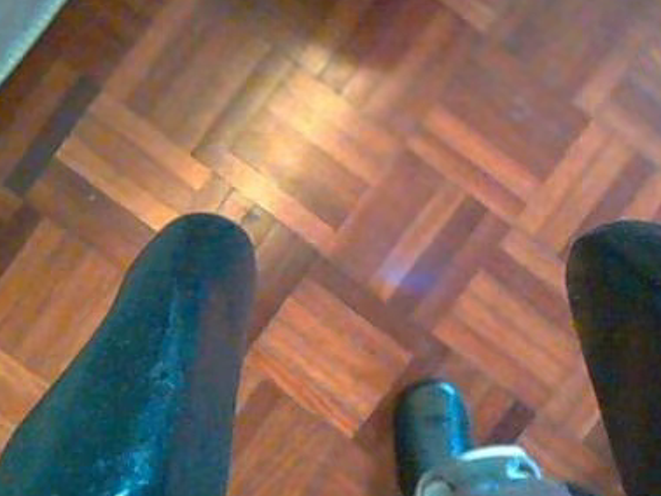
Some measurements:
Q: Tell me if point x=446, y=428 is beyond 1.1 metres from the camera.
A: nope
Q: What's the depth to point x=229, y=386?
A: 8.9 centimetres
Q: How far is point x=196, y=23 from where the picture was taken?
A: 66.5 centimetres
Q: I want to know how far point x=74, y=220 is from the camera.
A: 67.8 centimetres
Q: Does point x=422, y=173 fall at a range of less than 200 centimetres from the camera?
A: yep
